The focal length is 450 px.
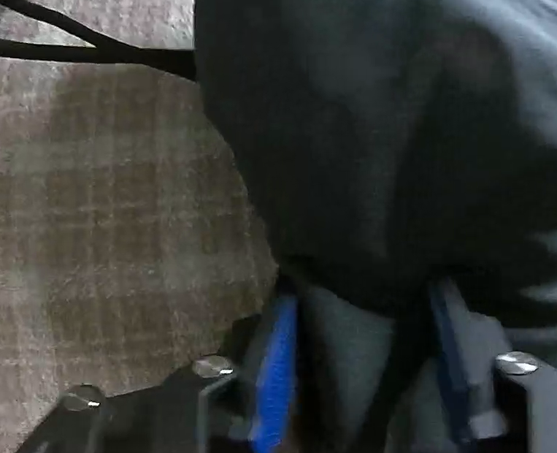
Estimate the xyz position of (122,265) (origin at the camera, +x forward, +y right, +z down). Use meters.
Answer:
(0.129, -0.047, 0.013)

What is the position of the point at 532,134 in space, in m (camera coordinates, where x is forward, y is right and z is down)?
(0.085, 0.055, -0.019)

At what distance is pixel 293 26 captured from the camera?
94 mm

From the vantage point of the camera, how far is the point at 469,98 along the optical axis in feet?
0.285

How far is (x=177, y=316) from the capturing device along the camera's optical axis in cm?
12.9

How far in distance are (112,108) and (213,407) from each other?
0.099m

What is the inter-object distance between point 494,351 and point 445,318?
0.046 ft

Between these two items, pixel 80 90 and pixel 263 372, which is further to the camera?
pixel 80 90

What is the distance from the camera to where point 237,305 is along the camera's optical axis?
0.133 metres

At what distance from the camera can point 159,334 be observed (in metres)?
0.126

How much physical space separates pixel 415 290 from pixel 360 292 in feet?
0.043

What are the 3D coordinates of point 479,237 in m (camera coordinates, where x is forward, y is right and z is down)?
(0.097, 0.046, 0.003)

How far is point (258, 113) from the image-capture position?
103 millimetres

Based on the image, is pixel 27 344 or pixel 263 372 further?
pixel 27 344

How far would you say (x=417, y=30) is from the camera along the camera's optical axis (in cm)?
8.9

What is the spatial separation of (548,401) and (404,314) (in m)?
0.048

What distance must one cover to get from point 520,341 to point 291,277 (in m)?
0.059

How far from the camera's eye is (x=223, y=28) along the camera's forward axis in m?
0.103

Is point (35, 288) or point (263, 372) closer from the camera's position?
point (263, 372)

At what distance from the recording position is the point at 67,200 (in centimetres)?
12.8

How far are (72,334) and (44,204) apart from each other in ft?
0.128
